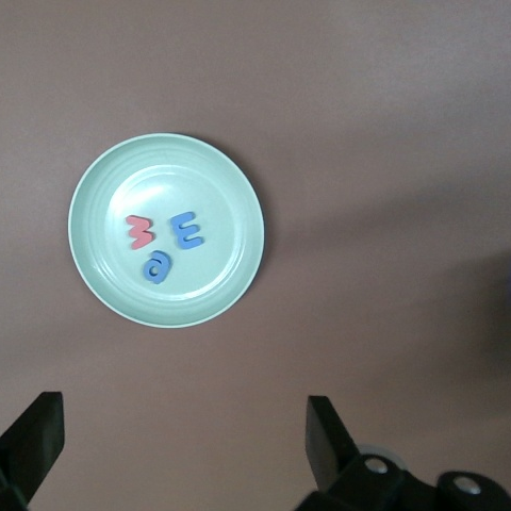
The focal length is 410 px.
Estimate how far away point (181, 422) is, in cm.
49.9
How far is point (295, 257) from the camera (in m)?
0.441
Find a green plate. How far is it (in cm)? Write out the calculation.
Position in the image: (167, 217)
Opposite edges: (68, 230), (263, 230)
Size in pixels = 263 - 68 = 195 px
Actual size: about 19.8 cm
Depth = focal length * actual size / size in pixels = 410 * 19.8 / 195 = 41.6 cm
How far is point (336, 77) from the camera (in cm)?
39.5
